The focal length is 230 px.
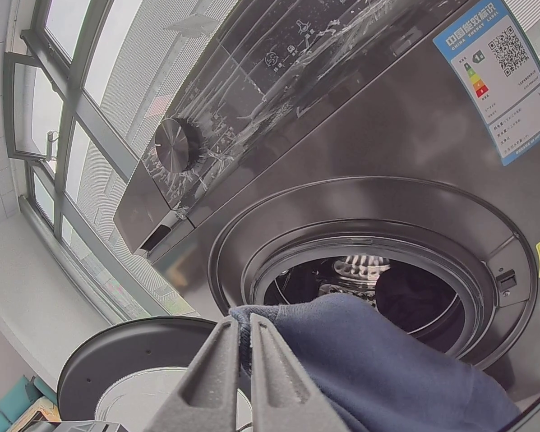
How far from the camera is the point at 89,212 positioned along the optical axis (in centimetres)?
205.4

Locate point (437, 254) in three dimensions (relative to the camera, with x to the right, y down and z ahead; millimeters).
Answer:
(164, 39, 207)

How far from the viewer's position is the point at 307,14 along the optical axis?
12.8 cm

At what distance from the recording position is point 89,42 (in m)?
0.96

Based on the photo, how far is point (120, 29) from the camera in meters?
0.91

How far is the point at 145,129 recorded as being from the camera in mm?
1240

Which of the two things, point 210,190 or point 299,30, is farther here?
point 210,190

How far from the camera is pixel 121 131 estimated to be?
4.299 ft

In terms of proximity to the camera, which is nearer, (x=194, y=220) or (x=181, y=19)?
(x=194, y=220)

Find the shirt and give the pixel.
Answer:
(383, 379)

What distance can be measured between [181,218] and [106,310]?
352.9 cm

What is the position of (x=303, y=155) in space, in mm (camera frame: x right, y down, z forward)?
(29, -51, 194)

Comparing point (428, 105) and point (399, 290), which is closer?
point (428, 105)

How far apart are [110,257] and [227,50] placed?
276.3cm

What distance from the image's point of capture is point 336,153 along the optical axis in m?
0.18

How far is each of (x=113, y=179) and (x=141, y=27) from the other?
1122mm

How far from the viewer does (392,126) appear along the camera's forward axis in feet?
0.52

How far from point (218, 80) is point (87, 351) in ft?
1.46
